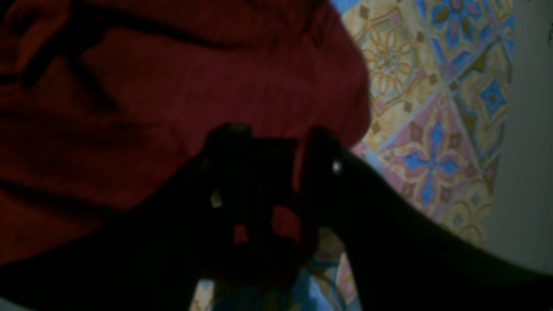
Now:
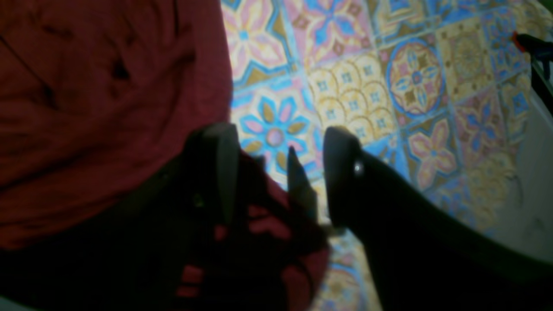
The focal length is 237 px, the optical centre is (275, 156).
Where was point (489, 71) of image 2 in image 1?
out of view
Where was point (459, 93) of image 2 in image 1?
out of view
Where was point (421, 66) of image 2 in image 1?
out of view
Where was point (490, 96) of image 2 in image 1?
out of view
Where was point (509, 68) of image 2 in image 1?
out of view
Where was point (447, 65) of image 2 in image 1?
out of view
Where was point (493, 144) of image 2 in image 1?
out of view
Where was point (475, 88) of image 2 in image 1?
out of view
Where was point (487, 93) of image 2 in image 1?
out of view
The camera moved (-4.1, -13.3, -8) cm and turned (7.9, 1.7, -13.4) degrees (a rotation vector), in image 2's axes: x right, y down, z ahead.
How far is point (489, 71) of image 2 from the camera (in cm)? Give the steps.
In image 1: out of view, so can't triangulate
Depth by eye ≈ 30.3 cm
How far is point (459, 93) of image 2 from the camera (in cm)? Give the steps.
In image 1: out of view, so can't triangulate
Depth by eye ≈ 28.3 cm
